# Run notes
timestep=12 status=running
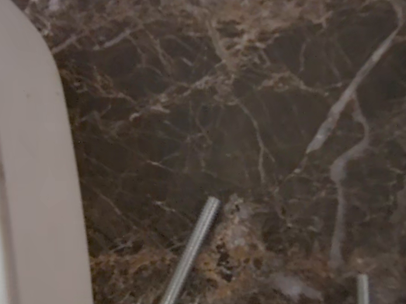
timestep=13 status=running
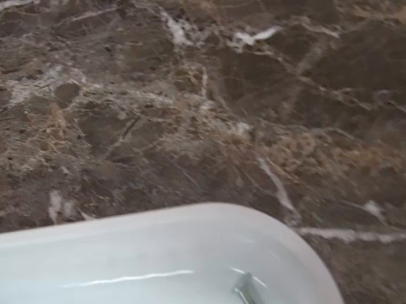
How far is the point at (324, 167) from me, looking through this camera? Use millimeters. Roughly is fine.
The camera is 219 mm from the point at (324, 167).

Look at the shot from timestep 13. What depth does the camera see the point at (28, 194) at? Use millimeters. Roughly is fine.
It's 239 mm away.

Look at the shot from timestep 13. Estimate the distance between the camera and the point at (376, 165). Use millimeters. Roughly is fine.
Roughly 215 mm.

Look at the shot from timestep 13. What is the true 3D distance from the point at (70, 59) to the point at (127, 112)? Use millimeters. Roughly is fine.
~55 mm

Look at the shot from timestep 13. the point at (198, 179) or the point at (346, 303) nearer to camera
It's the point at (346, 303).

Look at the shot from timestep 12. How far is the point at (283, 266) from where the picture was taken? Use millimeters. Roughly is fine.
The point at (283, 266) sits about 124 mm away.

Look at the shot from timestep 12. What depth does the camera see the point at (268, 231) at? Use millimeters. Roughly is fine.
It's about 126 mm away.

